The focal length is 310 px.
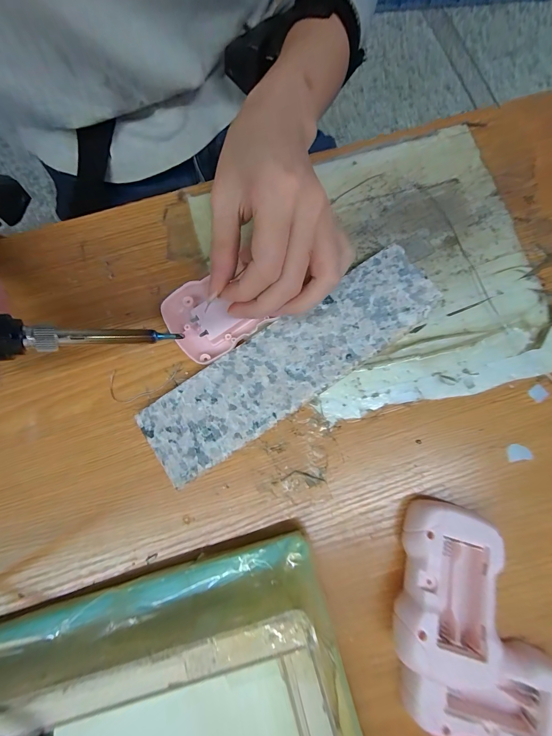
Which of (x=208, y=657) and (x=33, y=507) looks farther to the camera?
(x=33, y=507)

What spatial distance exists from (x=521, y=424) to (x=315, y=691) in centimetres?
19.5

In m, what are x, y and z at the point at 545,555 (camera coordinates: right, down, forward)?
(0.168, 0.117, 0.191)

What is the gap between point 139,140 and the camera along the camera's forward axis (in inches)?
11.01

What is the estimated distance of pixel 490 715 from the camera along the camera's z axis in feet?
0.55

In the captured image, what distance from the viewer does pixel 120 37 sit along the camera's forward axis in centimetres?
19.7

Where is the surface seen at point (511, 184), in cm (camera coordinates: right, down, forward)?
(18.1, -14.1, 23.5)

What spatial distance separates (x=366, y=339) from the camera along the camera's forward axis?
0.20 metres

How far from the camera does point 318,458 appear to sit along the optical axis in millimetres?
204

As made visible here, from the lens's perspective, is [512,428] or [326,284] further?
[512,428]

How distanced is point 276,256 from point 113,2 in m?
0.20

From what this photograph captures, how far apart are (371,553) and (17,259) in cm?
32.7

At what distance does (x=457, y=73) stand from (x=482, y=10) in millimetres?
297

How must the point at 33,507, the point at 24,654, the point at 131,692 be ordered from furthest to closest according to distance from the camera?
the point at 33,507 → the point at 24,654 → the point at 131,692

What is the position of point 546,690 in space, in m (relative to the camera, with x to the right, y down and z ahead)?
(0.147, 0.175, 0.166)

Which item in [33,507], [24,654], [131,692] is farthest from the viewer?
[33,507]

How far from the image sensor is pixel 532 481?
19.8 cm

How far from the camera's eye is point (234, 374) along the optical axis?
0.20m

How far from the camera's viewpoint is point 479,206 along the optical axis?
0.757 ft

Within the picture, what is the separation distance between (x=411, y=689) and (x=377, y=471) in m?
0.12

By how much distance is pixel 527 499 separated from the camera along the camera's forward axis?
7.72 inches

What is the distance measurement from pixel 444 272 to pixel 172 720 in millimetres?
330

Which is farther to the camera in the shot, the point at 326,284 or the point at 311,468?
the point at 311,468
